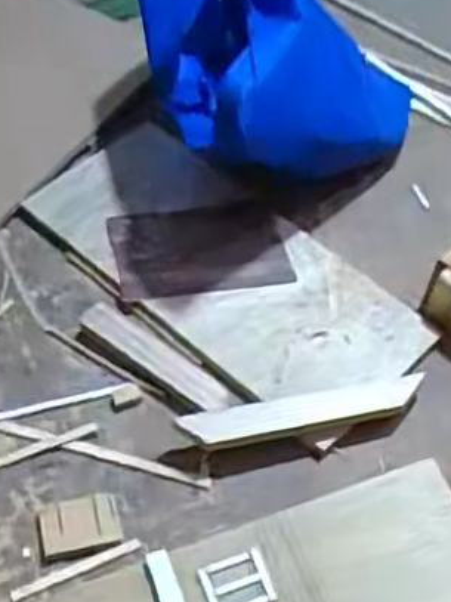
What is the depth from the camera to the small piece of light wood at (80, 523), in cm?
63.0
